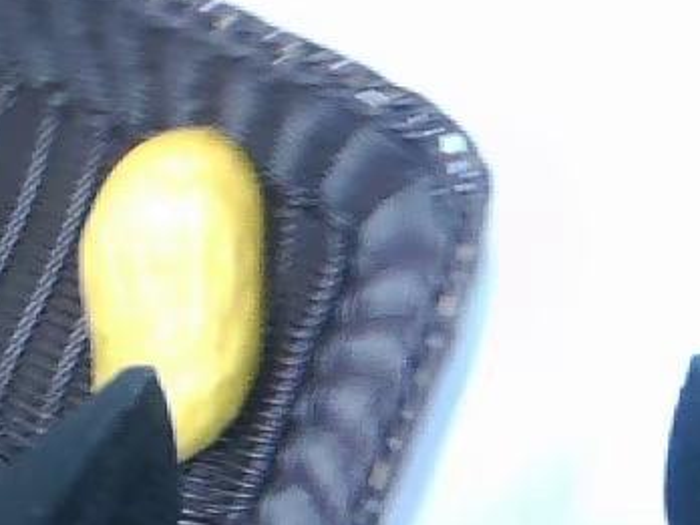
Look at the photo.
Q1. Could you estimate how far point (570, 427) is from the camera? [mm] Roughly is fine.
A1. 423 mm

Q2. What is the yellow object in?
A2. A dark woven basket

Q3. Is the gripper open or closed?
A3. The gripper is open.

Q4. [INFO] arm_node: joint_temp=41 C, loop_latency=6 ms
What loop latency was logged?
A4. The logged loop latency was 6 ms.

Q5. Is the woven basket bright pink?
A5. No, it's dark grey or black

Q6. quick q: point (276, 11) farther from cam than point (121, 206)?
A6. Yes

Q7. Which is further into the scene, point (57, 133) or the basket seen at (377, 316)?
A7. Point (57, 133)

Q8. Which one is farther, camera-wise: the mango seen at (176, 286) or point (115, 461)?
A8. The mango seen at (176, 286)

